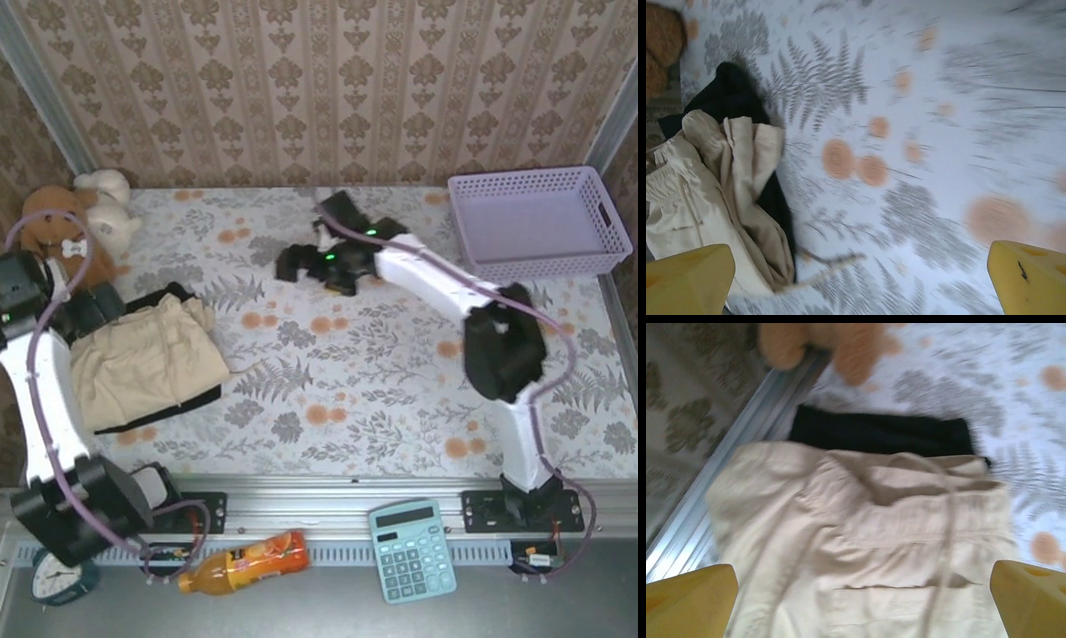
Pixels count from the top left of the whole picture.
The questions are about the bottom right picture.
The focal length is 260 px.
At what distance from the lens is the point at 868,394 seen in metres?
0.319

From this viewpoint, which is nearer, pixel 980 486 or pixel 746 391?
pixel 980 486

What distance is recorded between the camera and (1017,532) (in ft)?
1.049

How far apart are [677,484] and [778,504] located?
15.5 cm

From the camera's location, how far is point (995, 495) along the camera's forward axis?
0.225 m

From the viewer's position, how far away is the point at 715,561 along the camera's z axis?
26.9cm

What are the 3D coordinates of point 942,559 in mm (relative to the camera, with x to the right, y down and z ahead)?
(76, 71, 229)

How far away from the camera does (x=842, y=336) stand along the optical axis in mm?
240

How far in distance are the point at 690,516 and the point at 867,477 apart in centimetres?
20.8

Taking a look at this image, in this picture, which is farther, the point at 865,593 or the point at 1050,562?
the point at 1050,562

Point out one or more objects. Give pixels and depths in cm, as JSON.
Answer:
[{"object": "beige cloth", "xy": [863, 520], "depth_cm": 20.6}, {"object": "black strip", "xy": [882, 431], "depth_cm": 29.2}]

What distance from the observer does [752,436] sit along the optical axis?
0.977 feet

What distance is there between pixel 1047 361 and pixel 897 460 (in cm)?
29.6

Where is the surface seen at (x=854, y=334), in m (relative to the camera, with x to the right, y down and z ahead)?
(-0.003, -0.138, 0.239)

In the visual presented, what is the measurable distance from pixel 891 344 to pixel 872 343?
0.311 ft

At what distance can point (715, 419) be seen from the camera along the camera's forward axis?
0.300m

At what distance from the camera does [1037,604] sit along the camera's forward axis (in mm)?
71

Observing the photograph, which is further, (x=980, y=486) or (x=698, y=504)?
(x=698, y=504)
